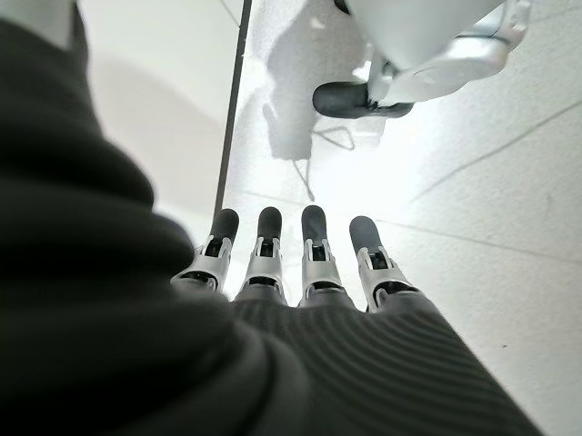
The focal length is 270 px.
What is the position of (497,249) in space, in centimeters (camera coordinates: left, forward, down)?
(-41.0, 47.4, 5.2)

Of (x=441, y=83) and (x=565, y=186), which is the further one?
(x=565, y=186)

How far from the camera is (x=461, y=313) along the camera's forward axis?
0.511 meters

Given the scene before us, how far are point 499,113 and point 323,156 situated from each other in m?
0.291

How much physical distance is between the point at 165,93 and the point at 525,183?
573 mm

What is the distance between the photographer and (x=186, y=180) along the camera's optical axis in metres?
0.414

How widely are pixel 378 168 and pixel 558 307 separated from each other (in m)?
0.402

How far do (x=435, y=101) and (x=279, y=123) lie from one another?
0.272 metres

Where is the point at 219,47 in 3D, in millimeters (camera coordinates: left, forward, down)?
(69, 400, -256)

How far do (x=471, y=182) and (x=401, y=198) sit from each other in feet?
0.372

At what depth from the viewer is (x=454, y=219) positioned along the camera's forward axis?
48.4 cm

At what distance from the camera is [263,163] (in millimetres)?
547

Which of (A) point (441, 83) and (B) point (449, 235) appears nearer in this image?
(A) point (441, 83)

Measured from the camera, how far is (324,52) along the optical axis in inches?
19.16

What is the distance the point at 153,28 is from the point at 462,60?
29.7 centimetres

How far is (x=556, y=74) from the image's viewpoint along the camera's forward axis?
406mm

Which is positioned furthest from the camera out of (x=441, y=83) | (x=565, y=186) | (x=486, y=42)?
(x=565, y=186)

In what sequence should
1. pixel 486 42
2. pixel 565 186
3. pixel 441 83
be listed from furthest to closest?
pixel 565 186
pixel 441 83
pixel 486 42

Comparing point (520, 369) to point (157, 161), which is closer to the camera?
point (157, 161)

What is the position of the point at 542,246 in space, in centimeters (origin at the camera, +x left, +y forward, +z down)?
(-47.4, 45.4, 4.6)

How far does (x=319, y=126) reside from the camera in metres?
0.513

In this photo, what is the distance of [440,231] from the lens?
1.618ft

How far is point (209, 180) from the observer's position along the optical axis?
0.483m
